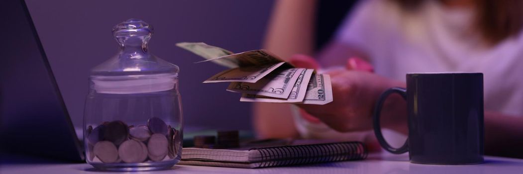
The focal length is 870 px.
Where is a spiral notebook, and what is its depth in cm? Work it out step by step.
Location: (274, 155)
Edges: (180, 160), (366, 151)
Span in the image = √((366 - 180)² + (160 - 151)²) = 186 px
Real span ≈ 19.6 cm
Distance = focal length · real span / span in the image = 870 · 19.6 / 186 = 91.7 cm
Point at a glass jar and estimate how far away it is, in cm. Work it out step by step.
Location: (133, 106)
Edges: (132, 170), (135, 20)
Span in the image = √((135 - 132)² + (170 - 20)²) = 150 px
Real span ≈ 15.4 cm
Distance = focal length · real span / span in the image = 870 · 15.4 / 150 = 89.3 cm
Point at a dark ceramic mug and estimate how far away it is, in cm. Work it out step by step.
Location: (440, 119)
Edges: (372, 120), (482, 118)
Span in the image = √((482 - 372)² + (120 - 118)²) = 110 px
Real span ≈ 11.4 cm
Distance = focal length · real span / span in the image = 870 · 11.4 / 110 = 90.2 cm
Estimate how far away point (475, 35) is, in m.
1.214
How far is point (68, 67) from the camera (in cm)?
103.7
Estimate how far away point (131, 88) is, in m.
0.895
